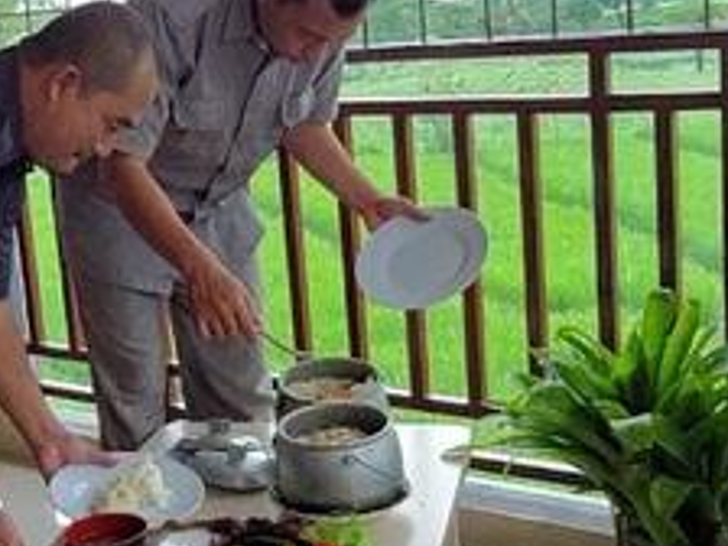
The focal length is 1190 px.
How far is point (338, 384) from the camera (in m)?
1.940
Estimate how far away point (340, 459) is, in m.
1.722
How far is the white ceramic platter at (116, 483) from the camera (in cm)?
179.9
